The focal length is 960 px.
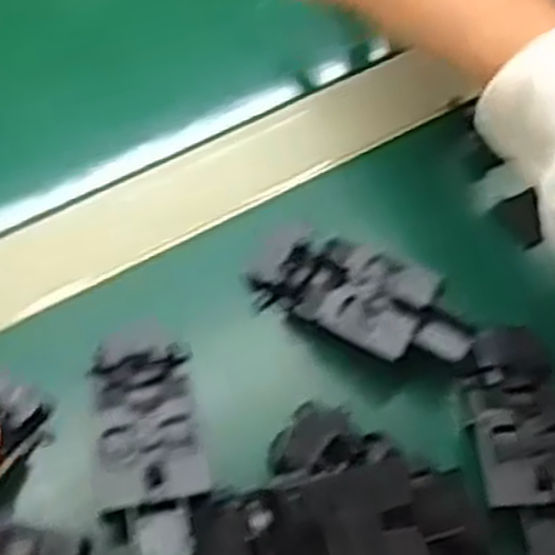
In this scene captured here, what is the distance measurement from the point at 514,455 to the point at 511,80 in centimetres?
14.7

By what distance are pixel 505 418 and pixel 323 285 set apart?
9.2 cm

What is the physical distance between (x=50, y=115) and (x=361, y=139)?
0.419 meters

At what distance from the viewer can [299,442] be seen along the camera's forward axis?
0.387 metres

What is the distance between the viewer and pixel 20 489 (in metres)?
0.391

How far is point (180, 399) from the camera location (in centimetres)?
38.7

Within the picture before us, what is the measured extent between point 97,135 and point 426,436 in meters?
0.496

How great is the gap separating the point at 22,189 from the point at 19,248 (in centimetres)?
37.6

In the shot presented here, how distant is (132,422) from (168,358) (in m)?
0.037

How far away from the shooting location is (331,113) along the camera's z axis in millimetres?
471

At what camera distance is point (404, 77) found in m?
0.460

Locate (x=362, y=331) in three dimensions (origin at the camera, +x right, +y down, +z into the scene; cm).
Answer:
(3.5, 2.2, 40.2)

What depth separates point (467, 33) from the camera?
381mm

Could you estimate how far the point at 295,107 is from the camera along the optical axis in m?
0.473

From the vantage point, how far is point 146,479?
37.0 centimetres

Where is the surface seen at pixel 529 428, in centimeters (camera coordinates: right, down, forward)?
(10.0, 5.9, 39.3)

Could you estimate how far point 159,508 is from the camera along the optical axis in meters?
0.368

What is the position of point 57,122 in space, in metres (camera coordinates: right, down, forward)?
(-0.190, -0.134, 0.814)
